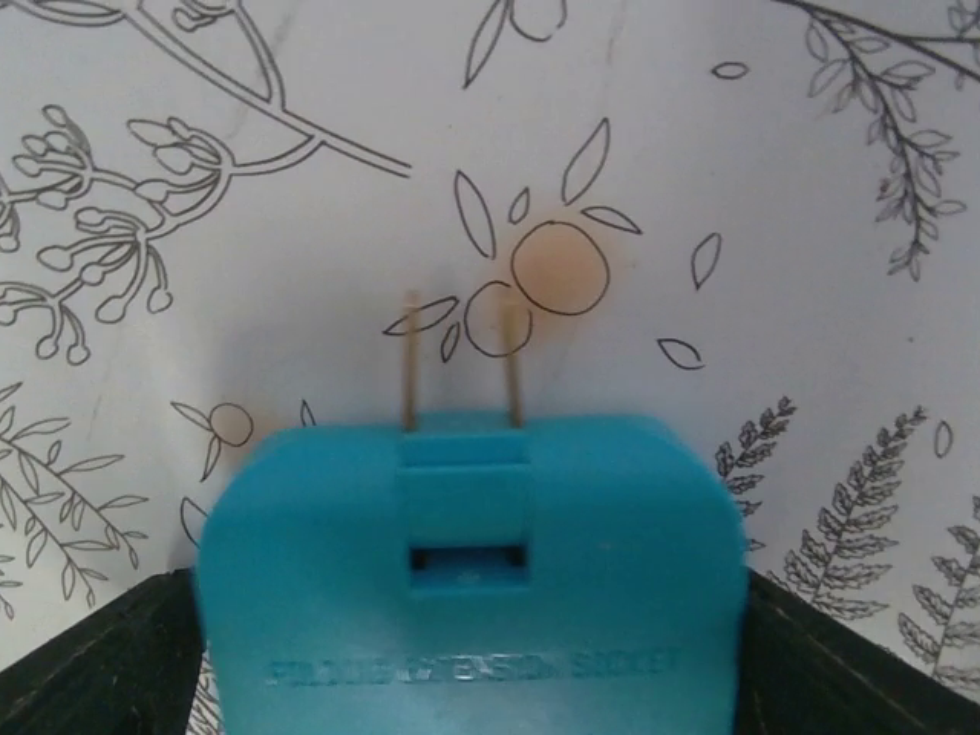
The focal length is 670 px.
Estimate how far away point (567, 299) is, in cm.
8.4
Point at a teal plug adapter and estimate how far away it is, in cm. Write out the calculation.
Location: (472, 574)
Edge pixels: (201, 542), (744, 542)
Span in pixels = 744 - 201 = 543 px
Physical span ≈ 6.4 cm
Distance = focal length × physical span / span in pixels = 670 × 6.4 / 543 = 7.9 cm
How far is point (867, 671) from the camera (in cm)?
6.1
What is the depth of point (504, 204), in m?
0.08
